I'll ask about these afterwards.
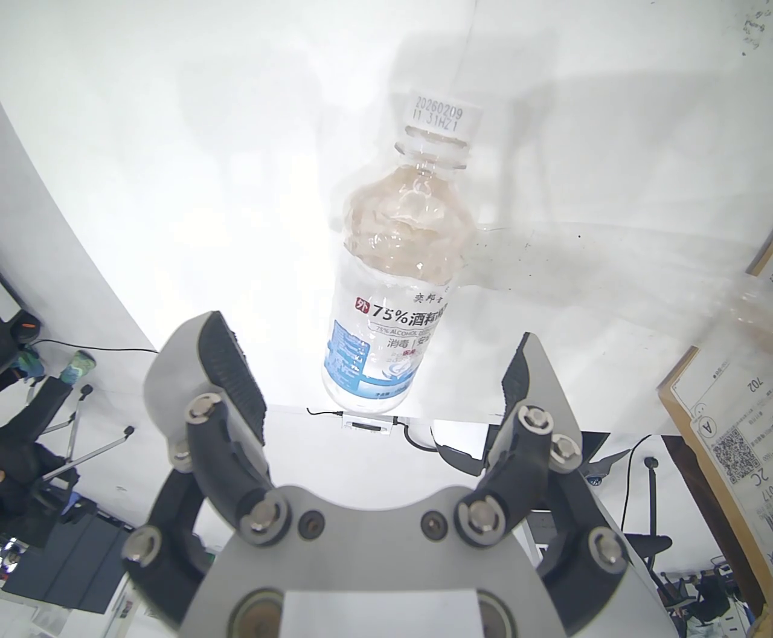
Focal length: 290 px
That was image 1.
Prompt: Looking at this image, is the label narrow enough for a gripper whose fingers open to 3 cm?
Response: Nope.

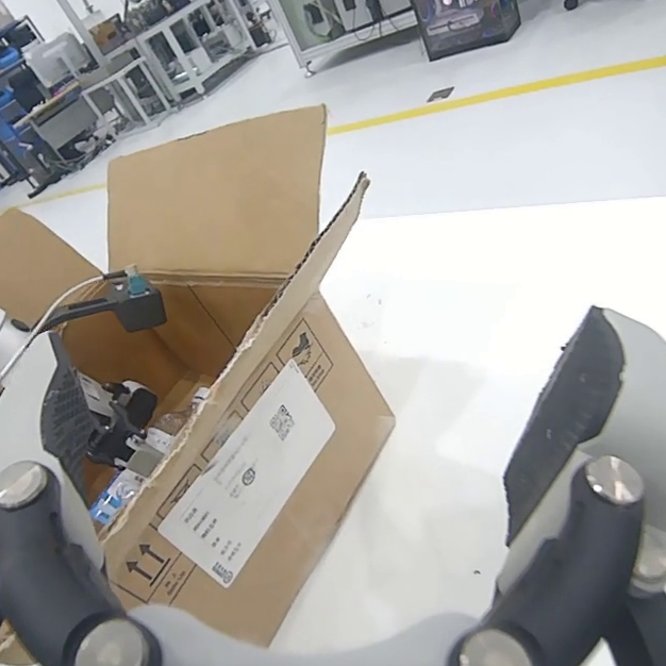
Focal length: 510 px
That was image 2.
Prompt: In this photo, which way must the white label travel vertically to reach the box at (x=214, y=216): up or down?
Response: Up.

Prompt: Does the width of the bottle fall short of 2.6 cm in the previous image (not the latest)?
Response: Nope.

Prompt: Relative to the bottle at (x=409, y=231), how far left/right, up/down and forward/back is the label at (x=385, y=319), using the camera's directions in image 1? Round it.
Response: Left 1 cm, down 4 cm and forward 2 cm.

